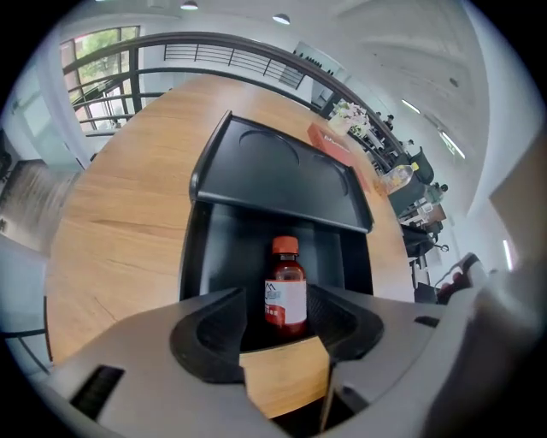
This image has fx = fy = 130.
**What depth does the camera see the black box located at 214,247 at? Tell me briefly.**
Its depth is about 14.0 cm.

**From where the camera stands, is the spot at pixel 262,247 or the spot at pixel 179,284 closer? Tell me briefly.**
Looks like the spot at pixel 179,284.

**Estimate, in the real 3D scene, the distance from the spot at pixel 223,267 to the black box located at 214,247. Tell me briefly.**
Around 2.5 cm, point to point.

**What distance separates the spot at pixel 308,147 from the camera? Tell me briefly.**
Roughly 18.9 cm from the viewpoint.

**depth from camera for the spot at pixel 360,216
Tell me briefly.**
Approximately 18.3 cm.

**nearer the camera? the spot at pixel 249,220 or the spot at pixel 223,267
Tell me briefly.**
The spot at pixel 223,267 is closer to the camera.

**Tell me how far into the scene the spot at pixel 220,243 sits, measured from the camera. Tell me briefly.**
14.6 cm.

